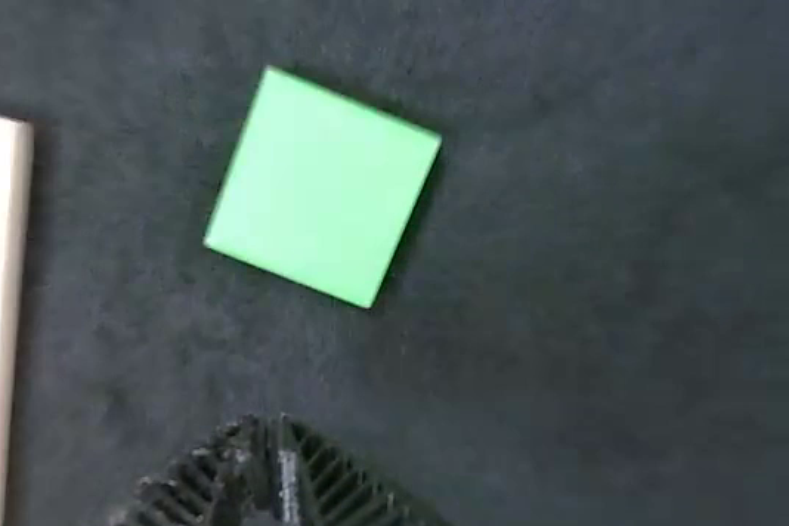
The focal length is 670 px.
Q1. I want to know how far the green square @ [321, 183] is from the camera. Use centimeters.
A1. It's 13.2 cm away.

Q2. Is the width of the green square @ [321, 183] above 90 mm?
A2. No.

